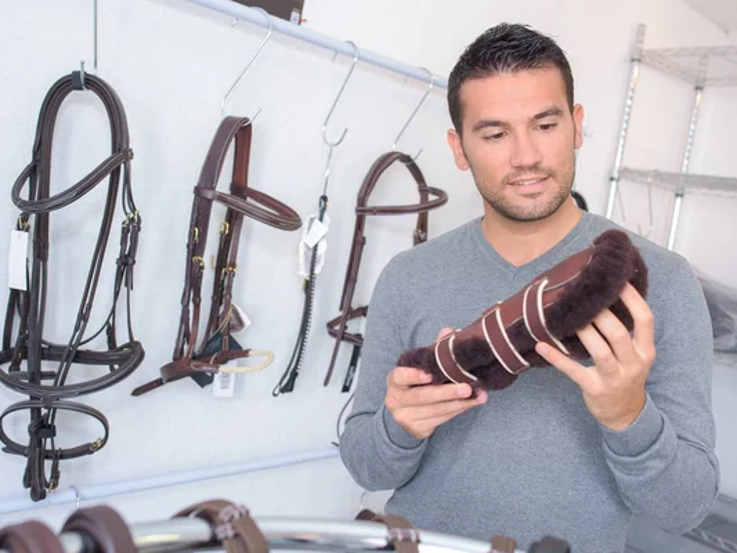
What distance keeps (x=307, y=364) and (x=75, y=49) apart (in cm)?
77

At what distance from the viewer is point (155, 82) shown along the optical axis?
1271 mm

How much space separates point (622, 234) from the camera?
2.19ft

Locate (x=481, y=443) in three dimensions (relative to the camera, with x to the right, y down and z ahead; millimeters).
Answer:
(149, 219, 971)

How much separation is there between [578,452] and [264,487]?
2.75 ft

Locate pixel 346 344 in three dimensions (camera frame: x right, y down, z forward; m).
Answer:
(-0.05, 0.15, 1.67)

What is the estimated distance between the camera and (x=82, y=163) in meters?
1.20

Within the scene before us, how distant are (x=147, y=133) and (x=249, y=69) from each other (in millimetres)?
239

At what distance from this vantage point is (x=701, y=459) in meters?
0.84

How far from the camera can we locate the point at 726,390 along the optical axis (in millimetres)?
2291

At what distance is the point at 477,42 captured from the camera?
3.40ft

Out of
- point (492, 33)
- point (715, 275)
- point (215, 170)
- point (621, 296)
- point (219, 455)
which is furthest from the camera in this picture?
point (715, 275)

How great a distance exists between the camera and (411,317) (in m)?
1.06

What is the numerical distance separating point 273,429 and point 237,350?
0.30m

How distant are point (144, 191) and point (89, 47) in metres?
0.25

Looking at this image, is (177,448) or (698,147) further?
(698,147)

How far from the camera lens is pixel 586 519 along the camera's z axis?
930mm

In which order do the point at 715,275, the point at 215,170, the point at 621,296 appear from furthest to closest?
the point at 715,275
the point at 215,170
the point at 621,296

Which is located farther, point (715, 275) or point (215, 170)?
point (715, 275)

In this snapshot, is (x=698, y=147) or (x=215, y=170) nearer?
(x=215, y=170)

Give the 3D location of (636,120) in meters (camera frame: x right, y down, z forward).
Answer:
(0.87, -0.50, 2.37)

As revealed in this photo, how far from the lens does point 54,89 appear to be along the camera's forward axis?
110 centimetres

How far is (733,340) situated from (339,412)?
1.13m
